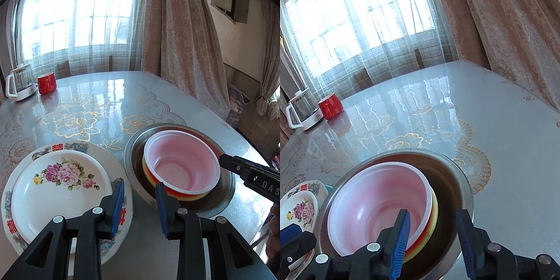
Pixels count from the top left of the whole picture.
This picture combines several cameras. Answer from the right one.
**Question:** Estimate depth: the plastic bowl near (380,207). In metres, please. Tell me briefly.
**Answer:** About 0.179 m.

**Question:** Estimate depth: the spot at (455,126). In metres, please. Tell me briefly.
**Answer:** About 0.327 m.

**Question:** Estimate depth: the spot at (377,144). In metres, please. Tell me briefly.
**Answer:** About 0.362 m.

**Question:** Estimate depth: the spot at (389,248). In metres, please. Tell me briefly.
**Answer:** About 0.072 m.

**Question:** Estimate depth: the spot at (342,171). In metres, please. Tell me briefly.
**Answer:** About 0.326 m.

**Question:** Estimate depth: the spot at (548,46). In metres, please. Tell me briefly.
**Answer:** About 0.706 m.

